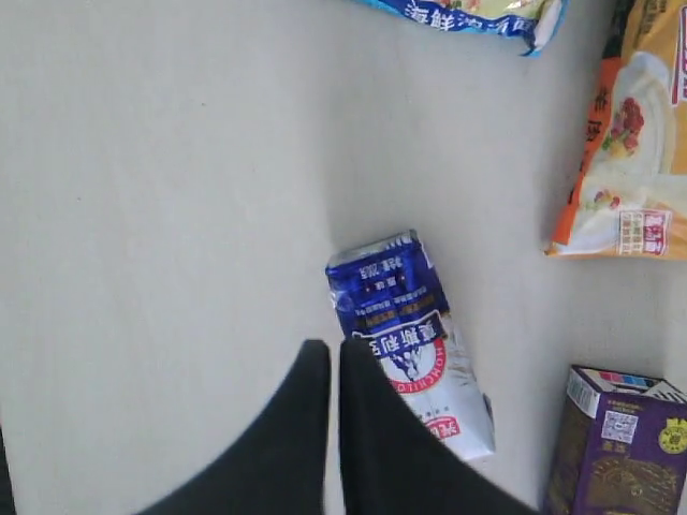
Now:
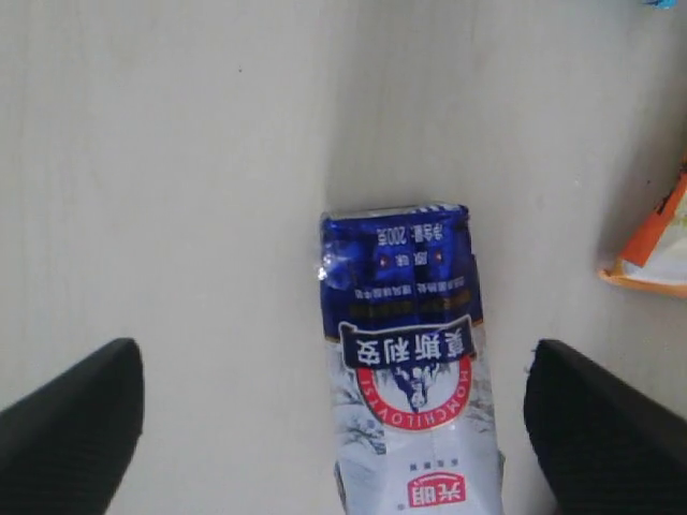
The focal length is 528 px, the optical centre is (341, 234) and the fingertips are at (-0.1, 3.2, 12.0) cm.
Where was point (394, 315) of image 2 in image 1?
[383, 321]
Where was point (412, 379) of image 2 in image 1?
[405, 360]
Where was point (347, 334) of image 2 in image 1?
[358, 339]
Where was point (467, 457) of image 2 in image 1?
[455, 404]
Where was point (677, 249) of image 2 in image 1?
[588, 227]
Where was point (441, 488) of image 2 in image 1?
[442, 427]
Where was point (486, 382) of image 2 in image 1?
[459, 351]
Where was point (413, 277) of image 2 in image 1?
[390, 294]
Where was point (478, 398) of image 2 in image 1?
[453, 364]
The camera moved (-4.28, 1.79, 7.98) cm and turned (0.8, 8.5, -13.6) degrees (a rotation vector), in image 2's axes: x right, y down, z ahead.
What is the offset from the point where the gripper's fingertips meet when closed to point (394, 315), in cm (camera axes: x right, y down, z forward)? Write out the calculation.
Same point in image 1: (383, 321)
Lens distortion: small
Corrected for the turn = (383, 321) rotated by (-0.8, -8.5, 13.6) degrees = (283, 327)
Parallax in x = 283 - 394 = -111 px
Pixels from centre = 283 - 341 = -58 px
Depth = (focal length · move right - pixels from centre · move ahead) / parallax = (528 · (-4.28) - (-58) · 7.98) / (-111) = (-2259.84 - (-462.84)) / (-111) = -1797 / (-111) = 16.2 cm
Right of the camera = (x - centre x) · depth / focal length = (394 - 341) · 16.2 / 528 = 1.6 cm
Down from the camera = (y - centre y) · depth / focal length = (315 - 234) · 16.2 / 528 = 2.5 cm
Offset = (right, down, depth) - fingertips = (1.6, 2.5, 16.2) - (-0.1, 3.2, 12.0) = (1.7, -0.7, 4.2) cm
Between the fingers? no
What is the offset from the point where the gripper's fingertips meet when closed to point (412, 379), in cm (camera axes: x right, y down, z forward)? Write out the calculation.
Same point in image 1: (405, 360)
Lens distortion: small
Corrected for the turn = (405, 360) rotated by (-0.8, -8.5, 13.6) degrees = (295, 370)
Parallax in x = 295 - 412 = -117 px
Pixels from centre = 295 - 341 = -46 px
Depth = (focal length · move right - pixels from centre · move ahead) / parallax = (528 · (-4.28) - (-46) · 7.98) / (-117) = (-2259.84 - (-367.08)) / (-117) = -1892.76 / (-117) = 16.2 cm
Right of the camera = (x - centre x) · depth / focal length = (412 - 341) · 16.2 / 528 = 2.2 cm
Down from the camera = (y - centre y) · depth / focal length = (379 - 234) · 16.2 / 528 = 4.4 cm
Offset = (right, down, depth) - fingertips = (2.2, 4.4, 16.2) - (-0.1, 3.2, 12.0) = (2.3, 1.2, 4.2) cm
Between the fingers? no
